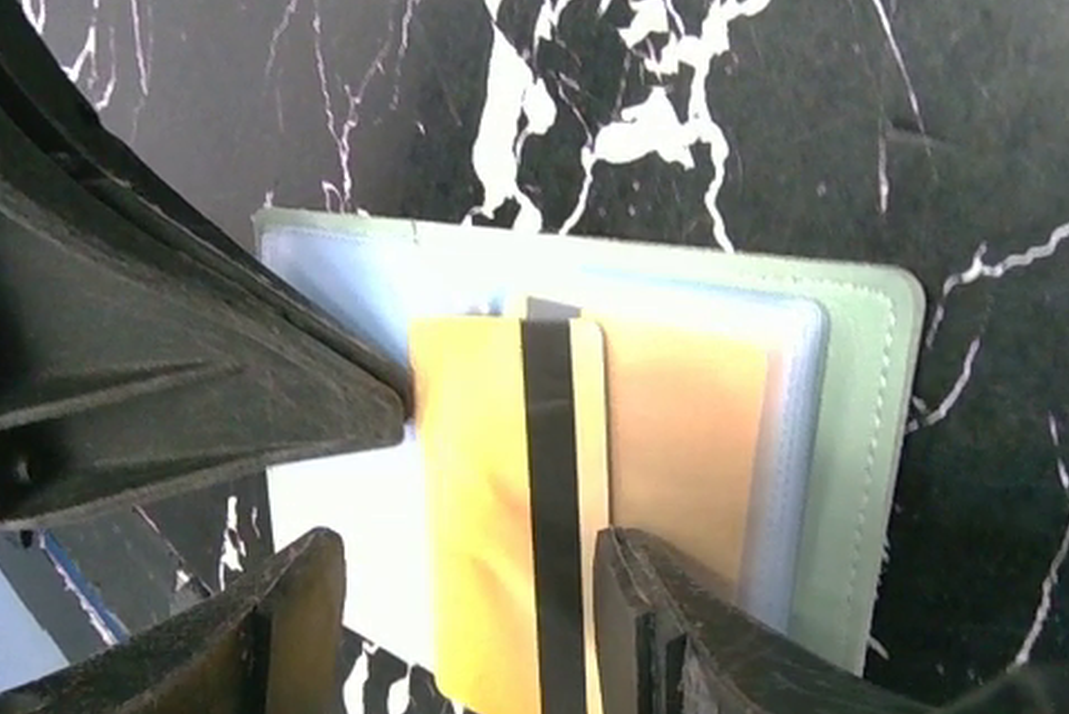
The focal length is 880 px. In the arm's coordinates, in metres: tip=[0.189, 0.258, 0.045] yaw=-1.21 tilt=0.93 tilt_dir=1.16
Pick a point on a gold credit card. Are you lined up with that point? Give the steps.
Gold credit card: at (511, 406)
Where the gripper would land if it went straight down: (543, 511)
Error right in the picture ~ -0.008 m
Error up in the picture ~ 0.019 m
Picture right, in the arm's axes = (cos(yaw), sin(yaw)) = (cos(-1.21), sin(-1.21)) = (0.353, -0.936)
Picture up, in the arm's axes = (-sin(yaw), cos(yaw)) = (0.936, 0.353)
Move = error right * picture right + error up * picture up = -0.008 * (0.353, -0.936) + 0.019 * (0.936, 0.353) = (0.015, 0.014) m
New position = tip + move = (0.189, 0.258) + (0.015, 0.014) = (0.204, 0.272) m
Length of the move = sqrt(0.015**2 + 0.014**2) = 0.021 m
Lined up (within 0.02 m)? 0.021 >= 0.02, so no
